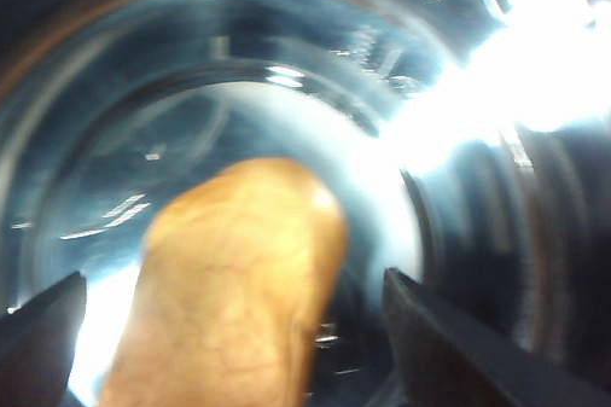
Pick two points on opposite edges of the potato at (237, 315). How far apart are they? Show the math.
True size ≈ 4.1 cm
Endpoints: (137, 289), (314, 336)
Size in pixels = √((314 − 137)² + (336 − 289)²) = 183 px
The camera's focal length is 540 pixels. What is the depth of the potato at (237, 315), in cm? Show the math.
Depth = focal length × true size / size in pixels = 540 × 4.1 / 183 = 12.1 cm
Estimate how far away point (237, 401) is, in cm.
11.3
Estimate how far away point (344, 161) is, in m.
0.187
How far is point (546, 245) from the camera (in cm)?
14.8
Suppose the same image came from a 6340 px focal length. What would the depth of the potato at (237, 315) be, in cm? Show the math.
Depth = focal length × true size / size in pixels = 6340 × 4.1 / 183 = 142.0 cm
